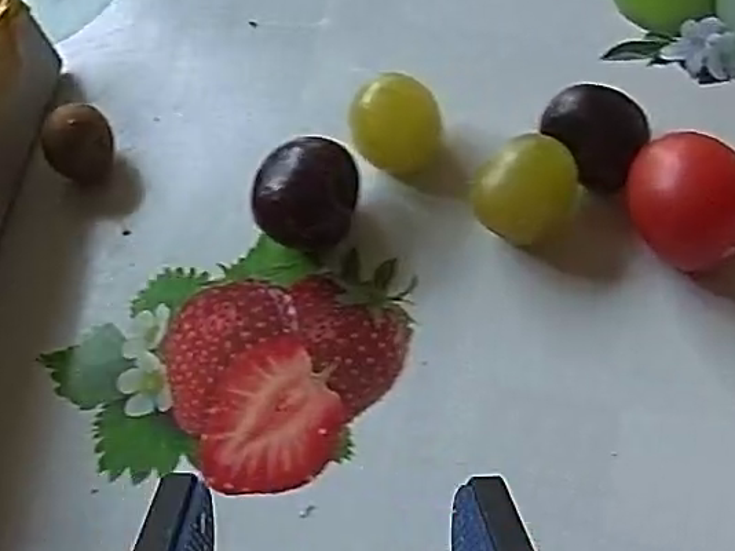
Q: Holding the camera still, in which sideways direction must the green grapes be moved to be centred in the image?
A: Left.
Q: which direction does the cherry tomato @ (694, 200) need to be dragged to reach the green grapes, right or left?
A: Left.
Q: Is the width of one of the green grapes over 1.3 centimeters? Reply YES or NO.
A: YES.
